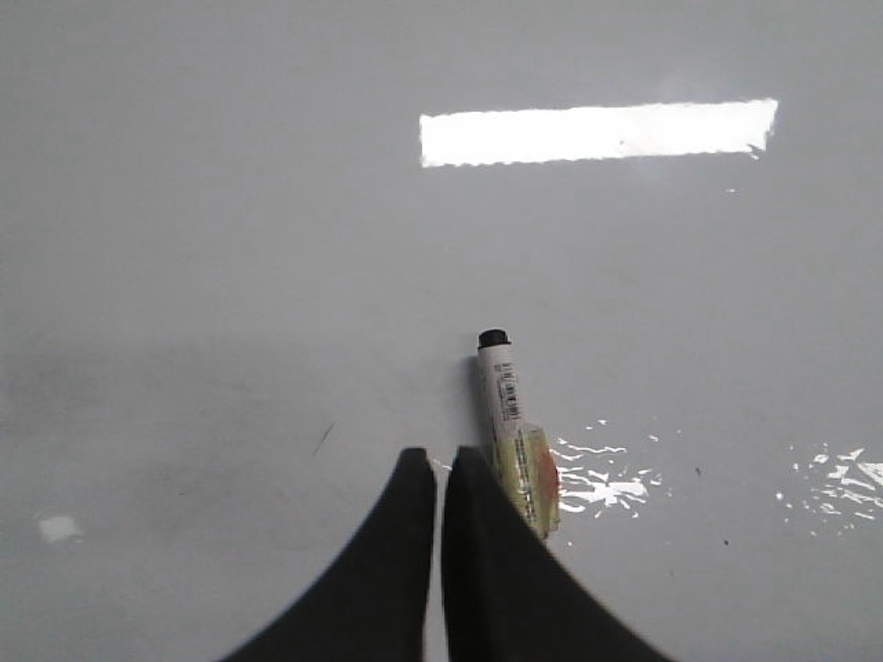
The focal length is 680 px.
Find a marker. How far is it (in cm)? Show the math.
Position in the image: (522, 455)
Opposite edges: (481, 334), (548, 534)
Size in the image = √((548 − 481)² + (534 − 334)²) = 211 px
Real size ≈ 9.3 cm
Depth = focal length × real size / size in the image = 680 × 9.3 / 211 = 30.0 cm
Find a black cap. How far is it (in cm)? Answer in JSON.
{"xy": [494, 337], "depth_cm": 31.0}
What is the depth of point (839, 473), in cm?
33.8
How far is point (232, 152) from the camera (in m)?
0.342
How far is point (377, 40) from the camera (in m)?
0.358
